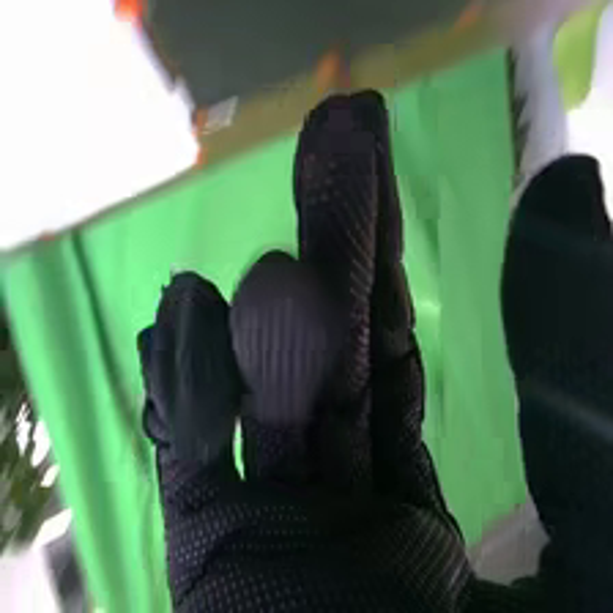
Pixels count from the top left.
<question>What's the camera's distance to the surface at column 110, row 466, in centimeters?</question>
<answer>121.1 centimeters</answer>
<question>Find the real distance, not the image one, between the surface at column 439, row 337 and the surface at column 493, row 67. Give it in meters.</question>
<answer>0.643 meters</answer>
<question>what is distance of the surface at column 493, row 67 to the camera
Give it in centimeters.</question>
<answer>120.9 centimeters</answer>
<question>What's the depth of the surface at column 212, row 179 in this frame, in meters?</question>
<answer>1.157 meters</answer>
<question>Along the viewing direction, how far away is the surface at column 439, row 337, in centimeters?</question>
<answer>132.8 centimeters</answer>
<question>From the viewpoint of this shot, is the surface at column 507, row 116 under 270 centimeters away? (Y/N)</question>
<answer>Y</answer>
